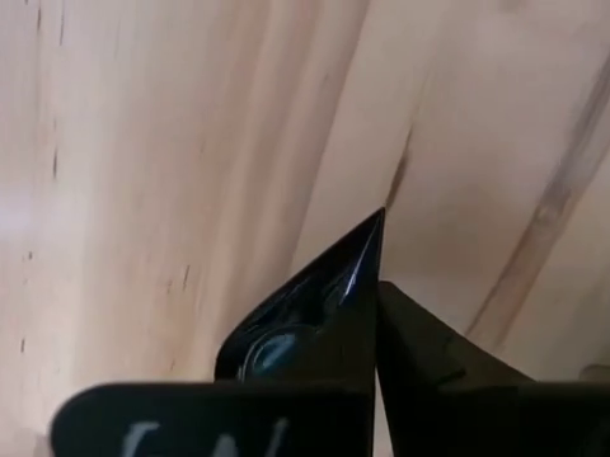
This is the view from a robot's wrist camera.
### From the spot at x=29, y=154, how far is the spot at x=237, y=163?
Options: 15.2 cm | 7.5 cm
7.5 cm

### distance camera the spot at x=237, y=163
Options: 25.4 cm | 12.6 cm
12.6 cm

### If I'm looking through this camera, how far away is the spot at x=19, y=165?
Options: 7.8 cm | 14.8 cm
14.8 cm

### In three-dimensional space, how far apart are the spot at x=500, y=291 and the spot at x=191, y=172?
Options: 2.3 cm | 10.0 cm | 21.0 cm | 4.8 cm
10.0 cm

